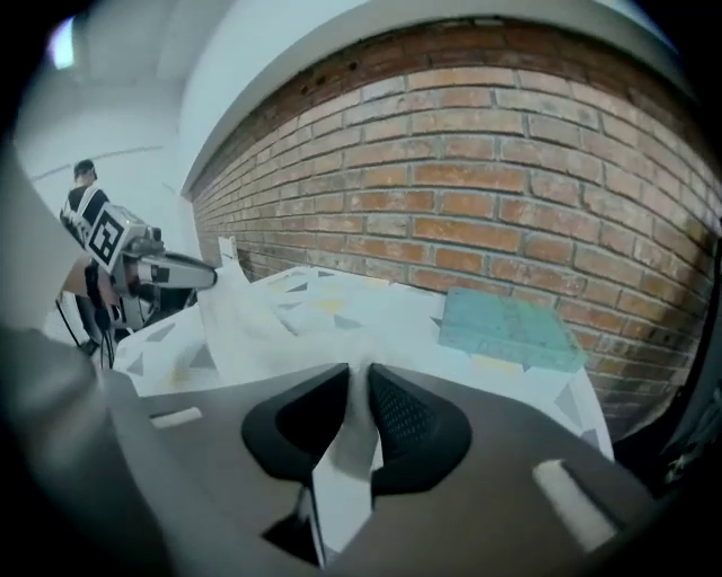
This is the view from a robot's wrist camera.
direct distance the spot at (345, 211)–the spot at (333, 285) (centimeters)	20.7
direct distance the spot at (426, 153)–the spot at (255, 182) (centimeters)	71.3
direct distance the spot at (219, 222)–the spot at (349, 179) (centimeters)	119.8
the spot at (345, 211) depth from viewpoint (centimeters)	44.3
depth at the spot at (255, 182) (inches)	23.9
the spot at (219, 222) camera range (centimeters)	98.1
